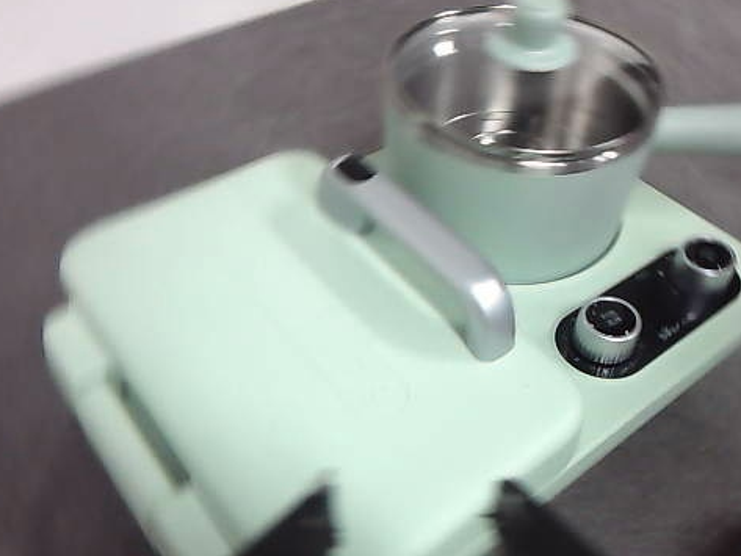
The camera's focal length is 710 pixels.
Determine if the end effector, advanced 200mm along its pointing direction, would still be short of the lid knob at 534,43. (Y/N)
Y.
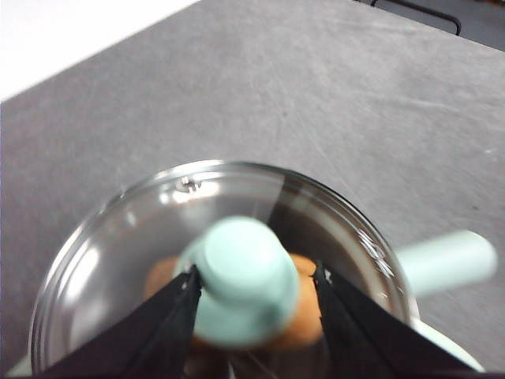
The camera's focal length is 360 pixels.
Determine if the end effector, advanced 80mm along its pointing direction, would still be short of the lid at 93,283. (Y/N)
N.
